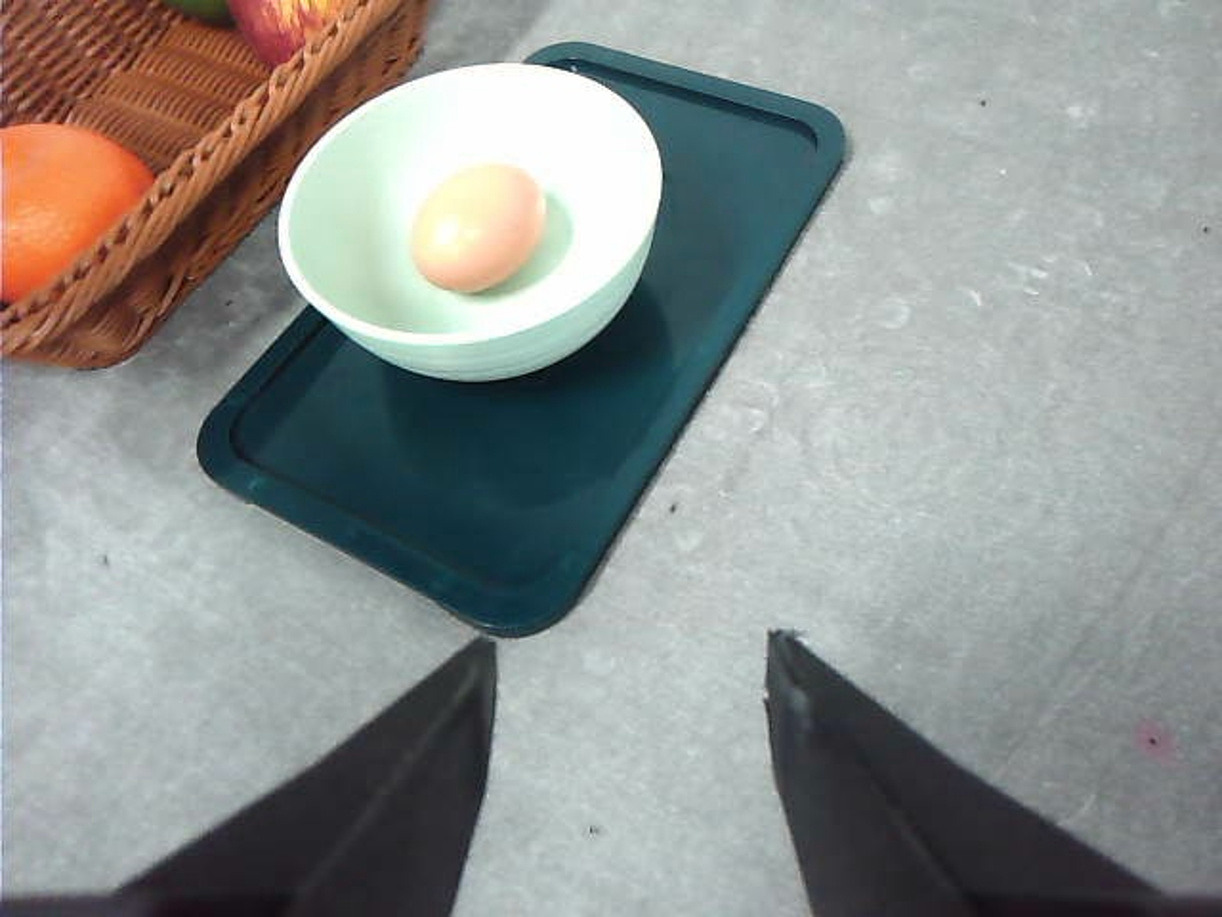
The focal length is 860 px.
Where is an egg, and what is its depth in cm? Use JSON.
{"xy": [478, 230], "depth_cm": 31.5}
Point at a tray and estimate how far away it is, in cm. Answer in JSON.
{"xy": [489, 495], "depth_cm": 30.7}
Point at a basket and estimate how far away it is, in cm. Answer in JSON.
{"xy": [167, 85], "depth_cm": 43.8}
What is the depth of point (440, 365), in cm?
28.9
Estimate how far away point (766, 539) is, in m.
0.294
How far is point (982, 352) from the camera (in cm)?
32.2
